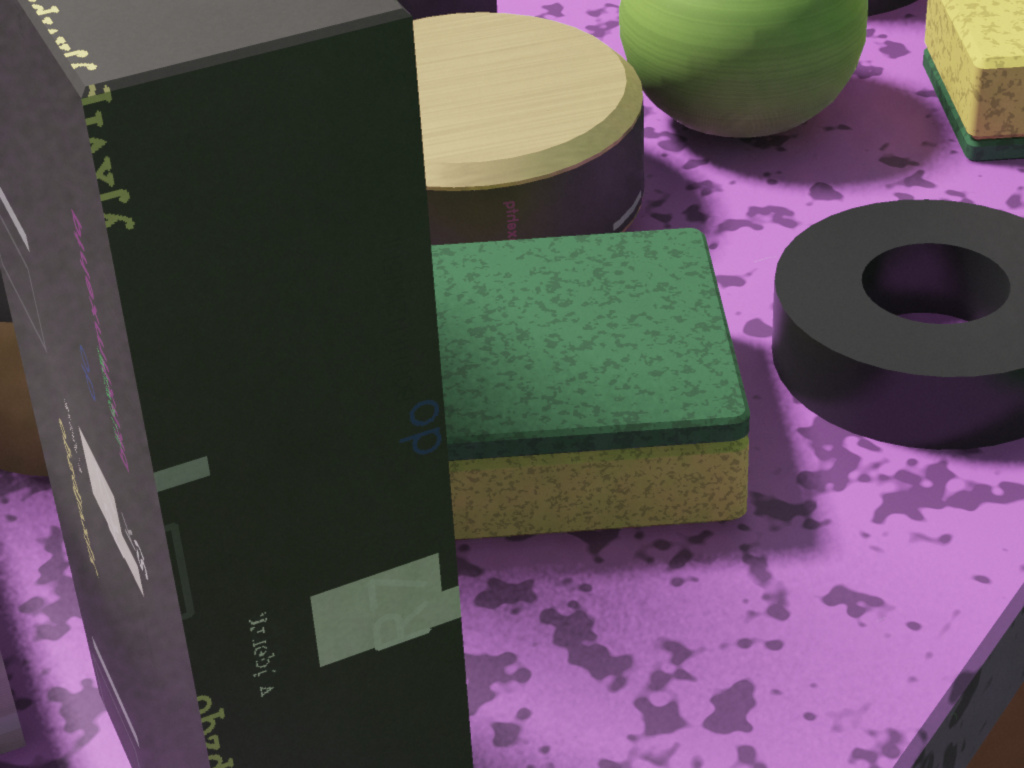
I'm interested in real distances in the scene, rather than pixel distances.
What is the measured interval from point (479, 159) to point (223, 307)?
240 millimetres

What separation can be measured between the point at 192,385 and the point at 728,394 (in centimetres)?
18.5

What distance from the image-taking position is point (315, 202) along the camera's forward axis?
0.735 feet

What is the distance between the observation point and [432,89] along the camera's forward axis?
48.9 centimetres

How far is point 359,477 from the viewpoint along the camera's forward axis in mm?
248

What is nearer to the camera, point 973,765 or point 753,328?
point 753,328

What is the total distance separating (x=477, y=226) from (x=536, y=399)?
0.256 feet

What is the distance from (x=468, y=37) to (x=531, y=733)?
0.21 m

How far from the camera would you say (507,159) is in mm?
460

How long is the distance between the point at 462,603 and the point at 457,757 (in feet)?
0.36

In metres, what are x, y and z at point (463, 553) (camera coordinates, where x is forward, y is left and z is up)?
(0.404, 0.010, -0.034)

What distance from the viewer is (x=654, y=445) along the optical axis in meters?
0.39

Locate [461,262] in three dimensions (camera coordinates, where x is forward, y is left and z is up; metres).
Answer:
(0.440, 0.011, 0.027)

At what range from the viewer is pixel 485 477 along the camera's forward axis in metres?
0.40

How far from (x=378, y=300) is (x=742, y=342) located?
0.23m

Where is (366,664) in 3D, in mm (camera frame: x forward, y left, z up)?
(266, 19, -37)

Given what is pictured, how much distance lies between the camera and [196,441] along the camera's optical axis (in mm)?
234

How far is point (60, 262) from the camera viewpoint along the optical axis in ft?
0.83

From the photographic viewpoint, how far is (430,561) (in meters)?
0.26

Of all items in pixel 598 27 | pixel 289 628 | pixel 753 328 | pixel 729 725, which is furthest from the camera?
pixel 598 27

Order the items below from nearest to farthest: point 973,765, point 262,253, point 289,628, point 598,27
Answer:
point 262,253, point 289,628, point 598,27, point 973,765

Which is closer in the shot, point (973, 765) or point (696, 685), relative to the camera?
point (696, 685)
